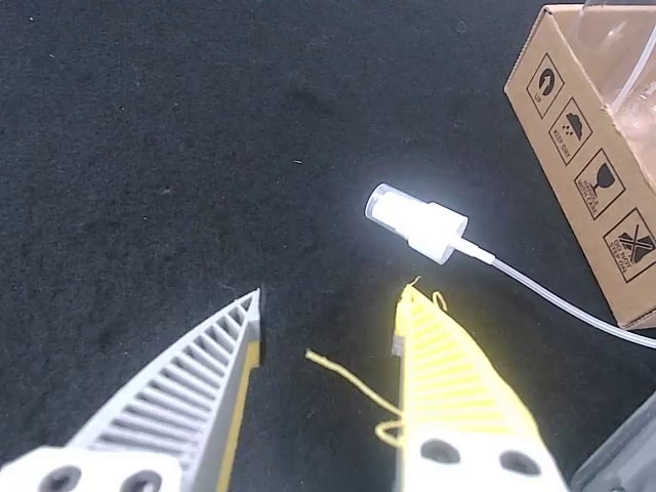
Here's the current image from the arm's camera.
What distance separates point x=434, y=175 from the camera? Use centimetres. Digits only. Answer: 24.1
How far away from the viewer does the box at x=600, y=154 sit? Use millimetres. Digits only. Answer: 202
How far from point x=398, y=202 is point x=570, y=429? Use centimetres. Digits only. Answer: 11.4
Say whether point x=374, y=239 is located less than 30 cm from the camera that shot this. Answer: yes
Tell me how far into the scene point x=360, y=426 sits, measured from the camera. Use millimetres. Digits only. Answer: 176
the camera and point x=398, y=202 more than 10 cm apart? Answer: yes
